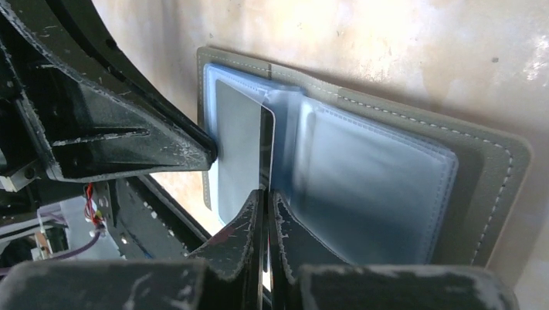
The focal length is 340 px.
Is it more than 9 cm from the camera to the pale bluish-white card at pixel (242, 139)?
Yes
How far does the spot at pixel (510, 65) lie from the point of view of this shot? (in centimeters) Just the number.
8.5
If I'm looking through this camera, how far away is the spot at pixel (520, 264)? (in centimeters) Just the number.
9.4
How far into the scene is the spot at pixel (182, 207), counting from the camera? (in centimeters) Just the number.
26.0
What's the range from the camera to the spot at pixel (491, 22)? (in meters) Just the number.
0.086
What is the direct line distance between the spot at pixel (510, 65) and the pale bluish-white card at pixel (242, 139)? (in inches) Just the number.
4.3
